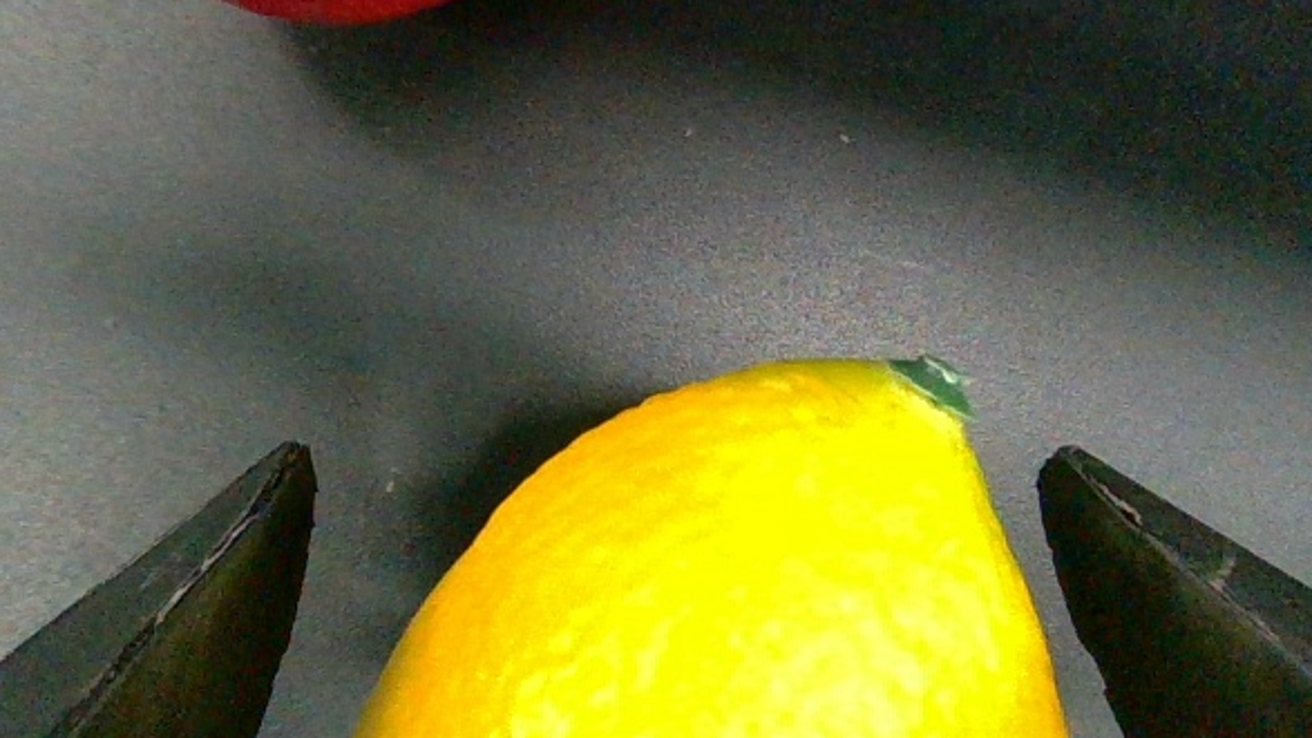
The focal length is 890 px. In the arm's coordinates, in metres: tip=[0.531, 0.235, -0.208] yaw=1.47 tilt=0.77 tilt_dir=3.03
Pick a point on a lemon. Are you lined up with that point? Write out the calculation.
Lemon: at (731, 607)
Spot straight below the gripper: (667, 479)
Offset right in the image ~ 0.001 m
Offset up in the image ~ -0.010 m
Image right, in the arm's axes = (cos(yaw), sin(yaw)) = (cos(1.47), sin(1.47)) = (0.101, 0.995)
Image up, in the arm's axes = (-sin(yaw), cos(yaw)) = (-0.995, 0.101)
Move = offset right * image right + offset up * image up = 0.001 * (0.101, 0.995) + (-0.010) * (-0.995, 0.101) = (0.010, 0.000) m
Target = tip + move = (0.531, 0.235) + (0.010, 0.000) = (0.541, 0.235) m
Distance to move = sqrt(0.010**2 + 0.000**2) = 0.010 m
Lined up (within 0.02 m)? 0.010 < 0.02, so yes
